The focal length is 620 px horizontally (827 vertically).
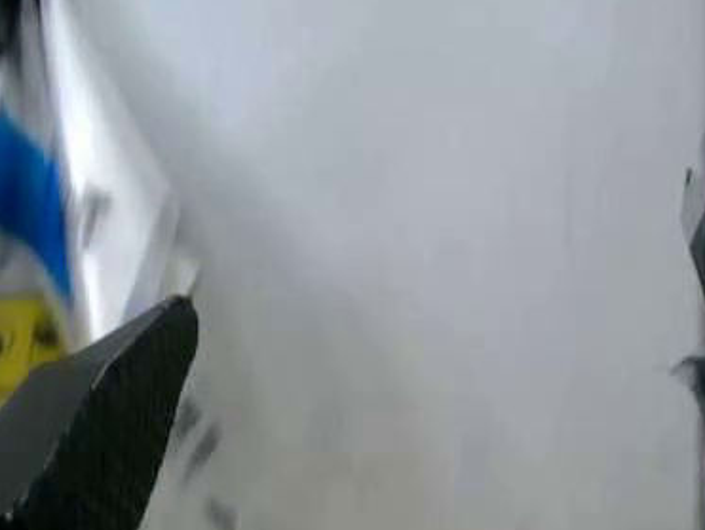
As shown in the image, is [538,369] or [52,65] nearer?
[52,65]

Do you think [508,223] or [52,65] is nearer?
[52,65]

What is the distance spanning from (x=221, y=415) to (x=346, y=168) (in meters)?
0.19

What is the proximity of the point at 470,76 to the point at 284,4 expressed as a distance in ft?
0.48

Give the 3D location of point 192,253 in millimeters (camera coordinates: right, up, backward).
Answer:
(-126, 6, -496)

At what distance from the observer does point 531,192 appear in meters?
0.50

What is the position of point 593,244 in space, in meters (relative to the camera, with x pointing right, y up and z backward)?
(0.207, 0.013, -0.516)

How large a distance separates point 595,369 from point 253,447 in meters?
0.31

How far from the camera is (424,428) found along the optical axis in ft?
1.75

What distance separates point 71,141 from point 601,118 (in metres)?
0.40

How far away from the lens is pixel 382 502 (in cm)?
54.2

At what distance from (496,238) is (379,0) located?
0.17 m

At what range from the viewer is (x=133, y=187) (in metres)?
0.41

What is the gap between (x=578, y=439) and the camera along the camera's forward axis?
1.794ft

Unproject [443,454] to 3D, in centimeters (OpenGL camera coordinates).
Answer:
(8.2, -12.7, -53.9)

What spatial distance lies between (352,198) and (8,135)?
24.2 cm

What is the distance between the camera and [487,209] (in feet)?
1.65

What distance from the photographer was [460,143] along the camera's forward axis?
0.49 m

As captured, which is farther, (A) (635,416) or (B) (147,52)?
(A) (635,416)

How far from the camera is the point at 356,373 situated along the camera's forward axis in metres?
0.52

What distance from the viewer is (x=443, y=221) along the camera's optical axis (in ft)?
1.65
